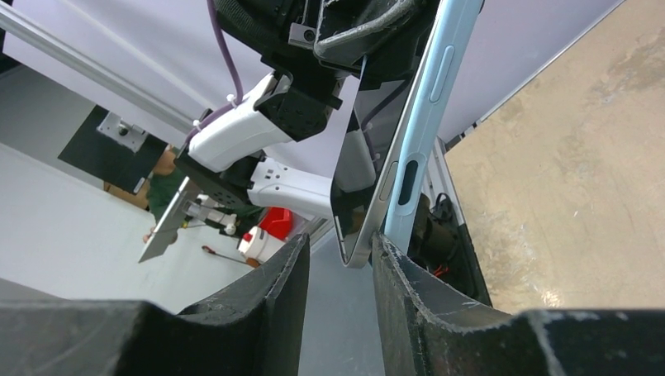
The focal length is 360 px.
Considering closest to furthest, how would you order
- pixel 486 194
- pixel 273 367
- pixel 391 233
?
pixel 273 367
pixel 391 233
pixel 486 194

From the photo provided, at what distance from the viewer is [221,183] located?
516 mm

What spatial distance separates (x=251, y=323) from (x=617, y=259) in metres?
0.437

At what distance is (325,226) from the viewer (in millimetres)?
1020

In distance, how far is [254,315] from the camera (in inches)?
2.64

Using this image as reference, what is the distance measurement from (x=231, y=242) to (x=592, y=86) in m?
3.025

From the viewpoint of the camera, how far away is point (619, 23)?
51.8cm

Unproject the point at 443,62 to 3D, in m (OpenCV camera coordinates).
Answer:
(0.034, -0.039, 0.110)

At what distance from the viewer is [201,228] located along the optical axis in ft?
10.144

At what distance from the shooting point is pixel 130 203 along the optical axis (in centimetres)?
283.2

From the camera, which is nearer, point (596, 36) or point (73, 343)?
point (73, 343)

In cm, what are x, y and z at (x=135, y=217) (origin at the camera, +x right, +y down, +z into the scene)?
(-151.0, 23.0, 277.7)

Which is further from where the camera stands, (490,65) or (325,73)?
(490,65)

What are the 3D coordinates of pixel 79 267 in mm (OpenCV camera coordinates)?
(-1631, 513, 2323)

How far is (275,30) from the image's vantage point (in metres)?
0.272

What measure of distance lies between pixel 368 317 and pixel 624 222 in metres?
0.420

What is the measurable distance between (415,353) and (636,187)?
455mm

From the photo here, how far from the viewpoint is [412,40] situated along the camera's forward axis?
146 mm

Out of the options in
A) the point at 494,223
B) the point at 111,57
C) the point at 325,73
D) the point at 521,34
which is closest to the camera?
the point at 325,73

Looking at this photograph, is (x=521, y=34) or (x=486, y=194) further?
(x=521, y=34)

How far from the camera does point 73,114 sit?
2.981m

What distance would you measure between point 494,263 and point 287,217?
3.146 ft

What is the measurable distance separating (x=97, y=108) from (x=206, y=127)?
2.714 feet
